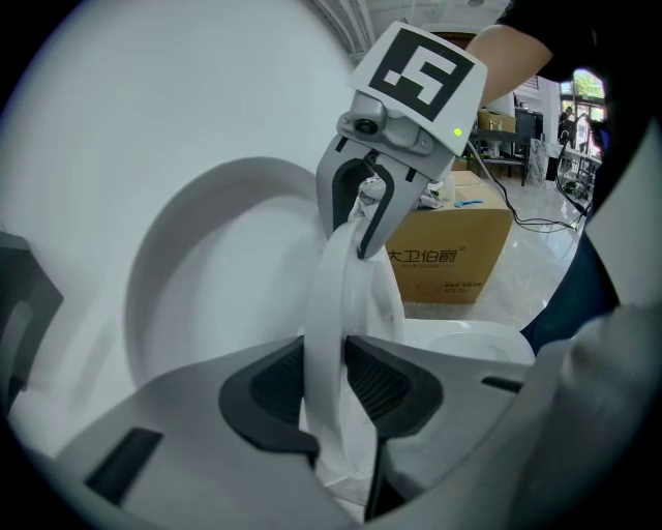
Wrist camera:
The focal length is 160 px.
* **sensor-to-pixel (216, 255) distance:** 109 millimetres.
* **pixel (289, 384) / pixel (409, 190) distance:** 162 millimetres.
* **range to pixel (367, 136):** 108 millimetres.
